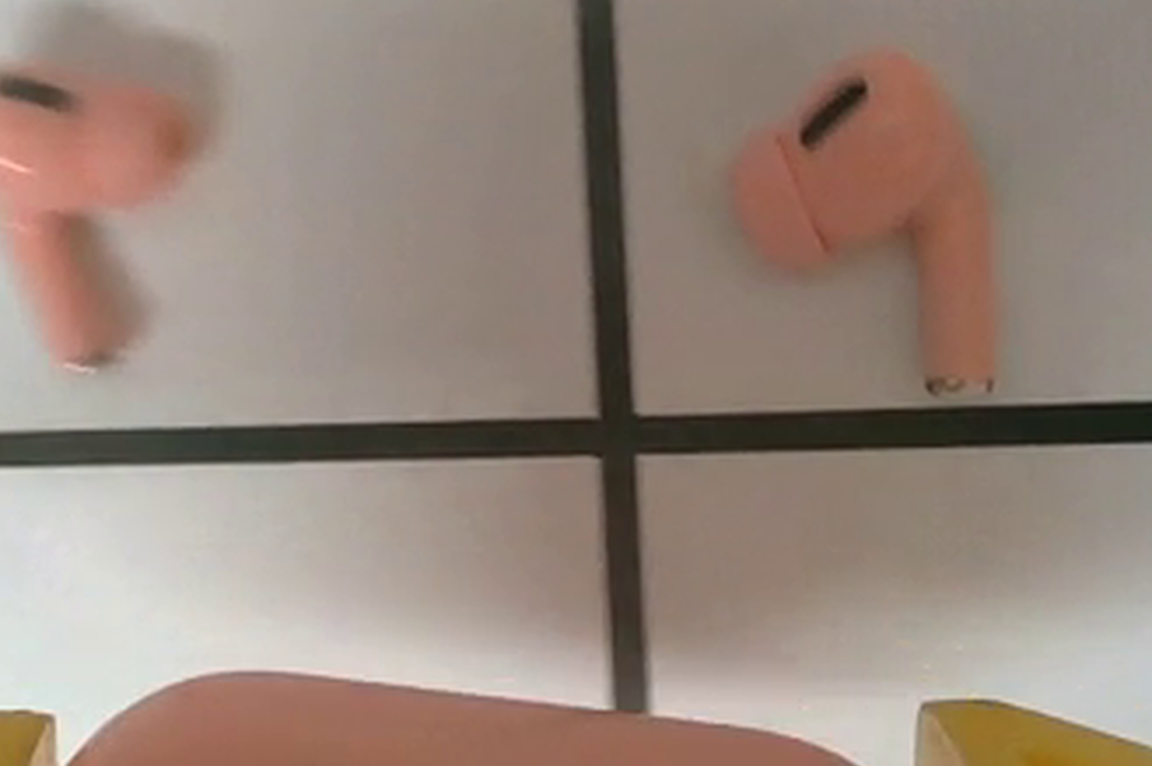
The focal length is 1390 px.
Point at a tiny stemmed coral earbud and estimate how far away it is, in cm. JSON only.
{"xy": [870, 166], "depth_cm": 11.9}
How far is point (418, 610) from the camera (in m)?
0.143
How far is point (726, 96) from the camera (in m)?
0.134
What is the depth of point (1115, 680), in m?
0.130
